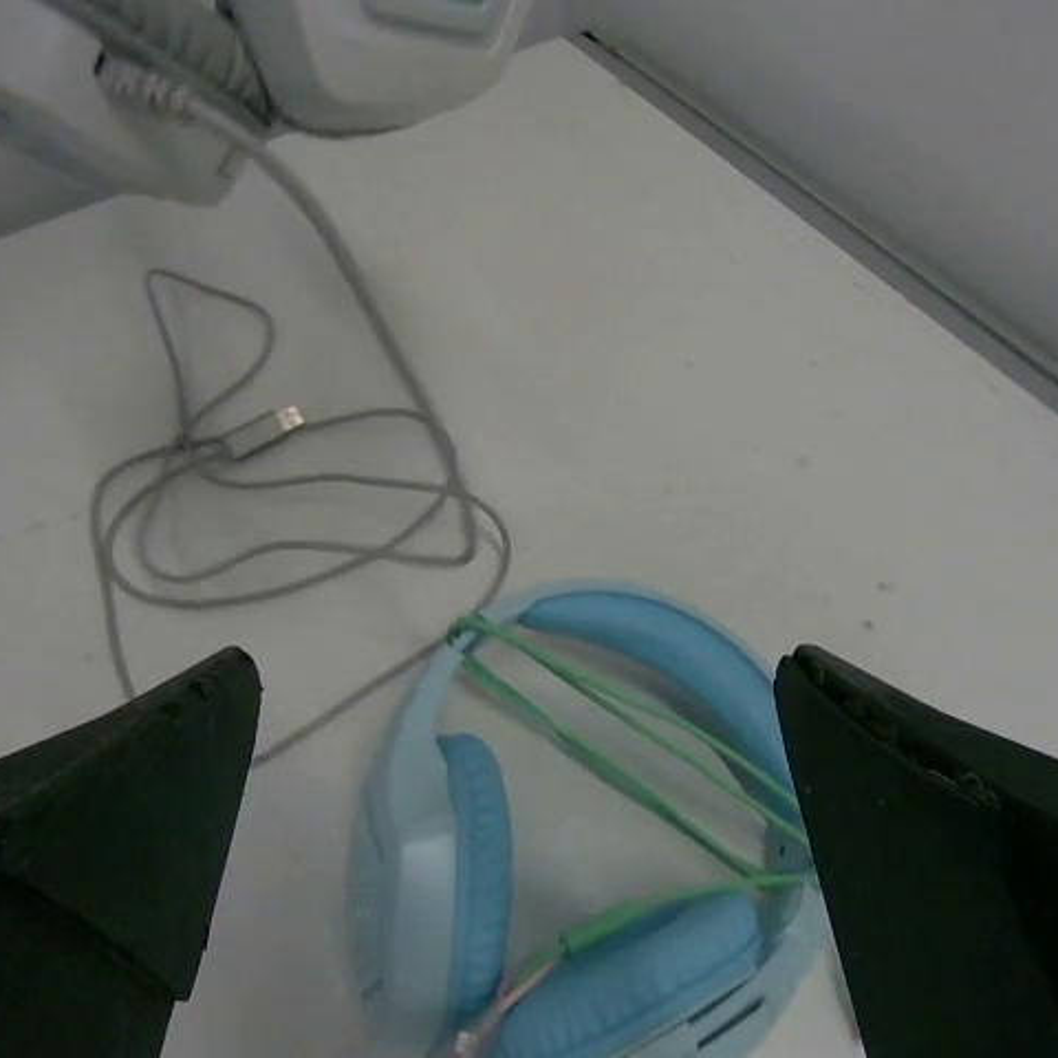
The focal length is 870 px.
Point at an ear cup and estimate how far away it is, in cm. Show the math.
Position in the image: (477, 781)
Edge pixels: (473, 736), (483, 1007)
Size in the image = sqrt((483 - 473)**2 + (1007 - 736)**2) = 271 px
Physical size ~ 9.4 cm
Distance from the camera = focal length * physical size / size in the image = 870 * 9.4 / 271 = 30.2 cm
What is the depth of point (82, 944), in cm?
8.9
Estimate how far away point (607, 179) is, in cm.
64.5
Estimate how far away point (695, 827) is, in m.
0.383
